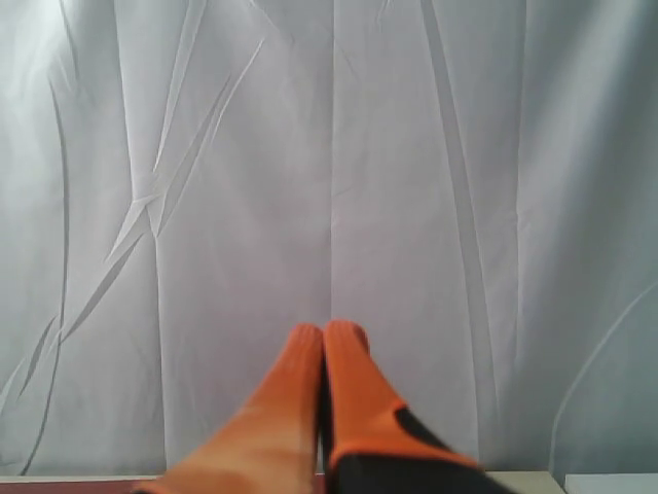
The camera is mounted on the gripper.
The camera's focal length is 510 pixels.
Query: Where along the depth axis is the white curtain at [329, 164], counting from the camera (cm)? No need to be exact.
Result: 70
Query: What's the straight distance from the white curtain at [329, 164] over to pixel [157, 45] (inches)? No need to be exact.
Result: 11
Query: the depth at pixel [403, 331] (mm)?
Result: 747
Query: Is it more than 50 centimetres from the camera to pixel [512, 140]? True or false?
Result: True.
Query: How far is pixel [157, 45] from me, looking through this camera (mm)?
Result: 671
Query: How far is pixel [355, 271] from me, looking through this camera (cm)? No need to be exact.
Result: 73
